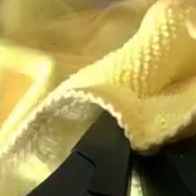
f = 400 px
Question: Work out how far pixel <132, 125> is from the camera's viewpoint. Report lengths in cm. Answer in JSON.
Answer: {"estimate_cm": 8.7}

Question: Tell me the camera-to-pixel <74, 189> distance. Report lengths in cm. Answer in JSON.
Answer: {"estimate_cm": 6.3}

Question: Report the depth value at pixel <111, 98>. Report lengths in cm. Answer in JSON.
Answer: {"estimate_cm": 9.4}

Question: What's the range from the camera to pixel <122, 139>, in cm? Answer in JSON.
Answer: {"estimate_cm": 8.2}

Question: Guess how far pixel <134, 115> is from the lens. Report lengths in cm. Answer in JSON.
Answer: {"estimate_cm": 9.1}

